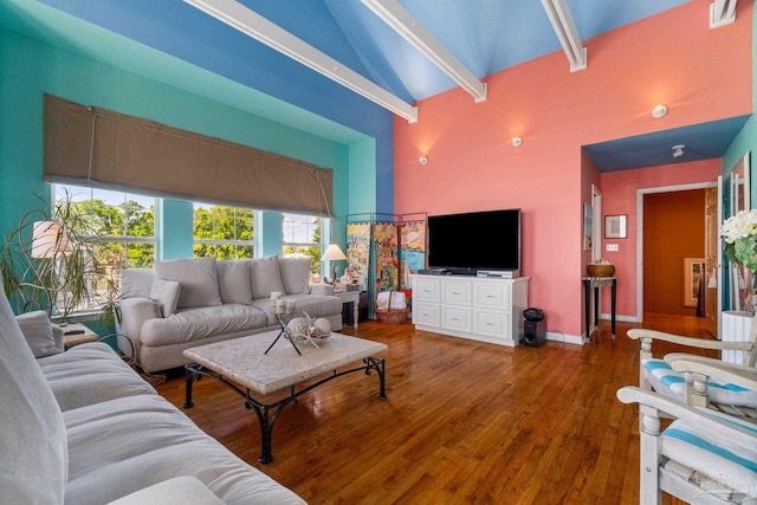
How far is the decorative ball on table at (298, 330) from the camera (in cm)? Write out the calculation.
Opposite edges: (298, 316), (298, 341)
Physical span: about 16.4 cm
Apparent span = 341 - 316 = 25 px
Focal length: about 330 px
Distance from the camera = focal length * physical span / apparent span = 330 * 16.4 / 25 = 216.5 cm
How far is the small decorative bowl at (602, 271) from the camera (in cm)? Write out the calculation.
Opposite edges: (586, 270), (615, 270)
Physical span: about 34.3 cm
Apparent span = 615 - 586 = 29 px
Distance from the camera = focal length * physical span / apparent span = 330 * 34.3 / 29 = 390.3 cm
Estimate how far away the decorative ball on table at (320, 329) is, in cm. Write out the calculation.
Opposite edges: (320, 317), (320, 339)
Physical span: about 15.6 cm
Apparent span = 339 - 317 = 22 px
Distance from the camera = focal length * physical span / apparent span = 330 * 15.6 / 22 = 234.0 cm
